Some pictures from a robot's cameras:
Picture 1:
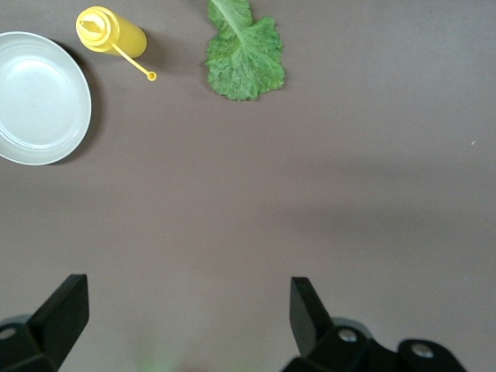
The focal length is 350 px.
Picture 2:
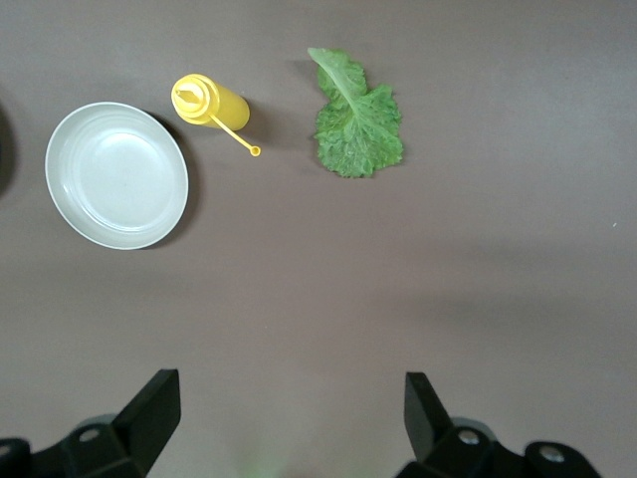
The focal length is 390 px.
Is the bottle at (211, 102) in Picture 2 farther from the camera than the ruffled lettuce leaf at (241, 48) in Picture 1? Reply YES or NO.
NO
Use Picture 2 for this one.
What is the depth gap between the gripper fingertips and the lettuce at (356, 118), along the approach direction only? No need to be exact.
~34 centimeters
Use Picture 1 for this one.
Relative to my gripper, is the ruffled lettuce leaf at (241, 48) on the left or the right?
right
